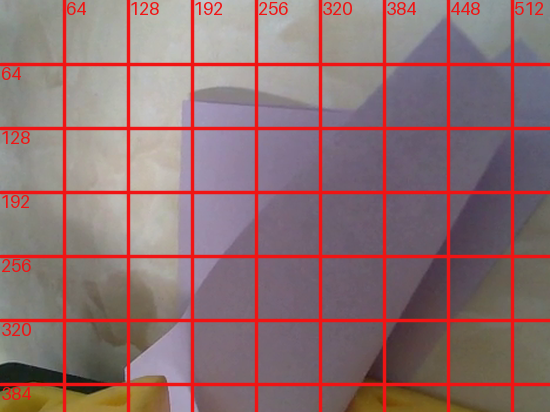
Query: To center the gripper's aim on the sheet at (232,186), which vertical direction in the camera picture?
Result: up
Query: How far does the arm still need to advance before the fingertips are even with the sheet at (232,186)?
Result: around 0.029 meters
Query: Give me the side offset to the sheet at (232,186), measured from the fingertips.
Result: left 0.005 meters
